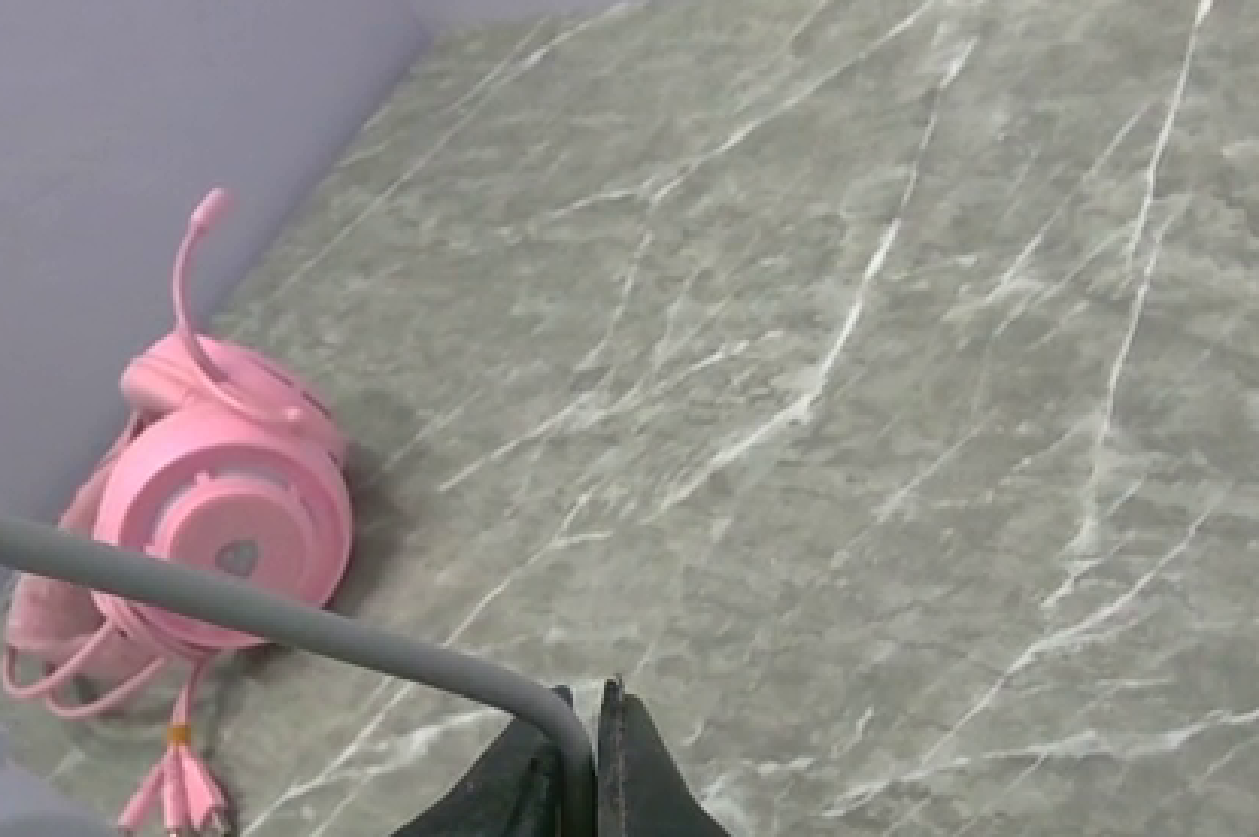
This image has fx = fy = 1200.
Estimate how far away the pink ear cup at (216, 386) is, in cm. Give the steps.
True size ~ 8.9 cm
Opposite edges: (132, 364), (332, 417)
Size in the image = sqrt((332 - 132)**2 + (417 - 364)**2) = 207 px
Distance = focal length * true size / size in the image = 1200 * 8.9 / 207 = 51.6 cm
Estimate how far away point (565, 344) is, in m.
0.56
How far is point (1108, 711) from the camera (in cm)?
33.0
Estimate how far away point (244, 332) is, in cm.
73.3
